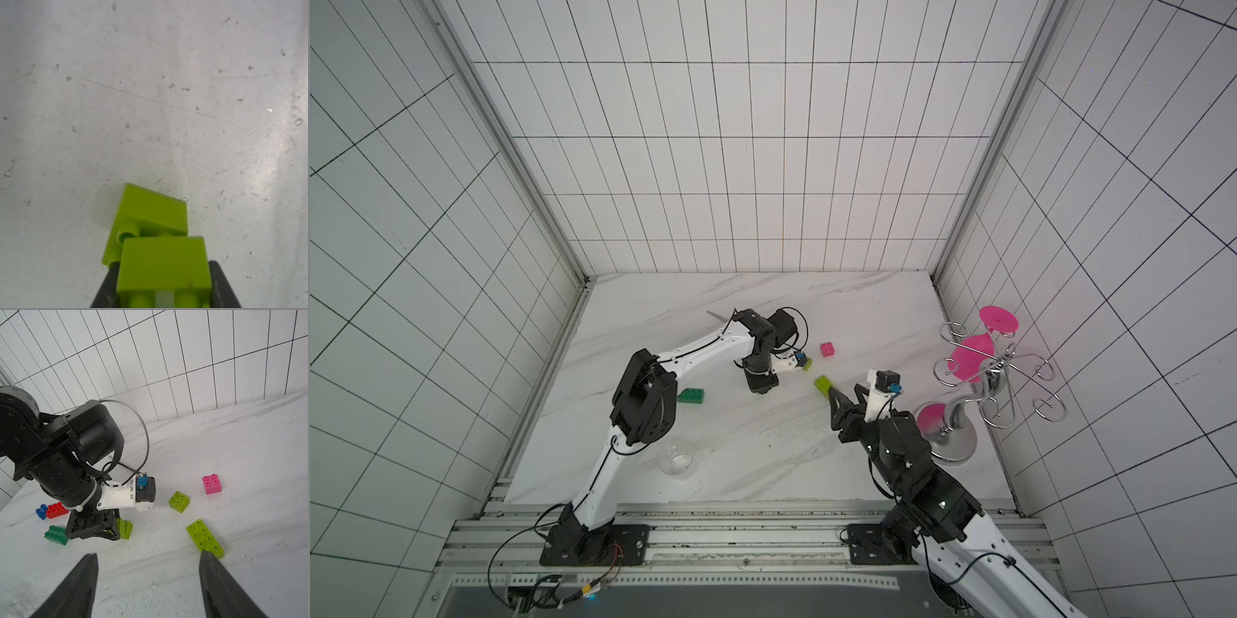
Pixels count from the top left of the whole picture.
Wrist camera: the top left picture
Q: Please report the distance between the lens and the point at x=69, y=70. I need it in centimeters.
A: 8.5 centimeters
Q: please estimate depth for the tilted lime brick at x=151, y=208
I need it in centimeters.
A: 9.7 centimeters
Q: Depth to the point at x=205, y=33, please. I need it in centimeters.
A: 7.7 centimeters
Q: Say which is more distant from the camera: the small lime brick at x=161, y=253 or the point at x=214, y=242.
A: the point at x=214, y=242
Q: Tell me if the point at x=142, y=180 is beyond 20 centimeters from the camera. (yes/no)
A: no
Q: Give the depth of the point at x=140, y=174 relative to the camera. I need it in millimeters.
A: 103 millimeters
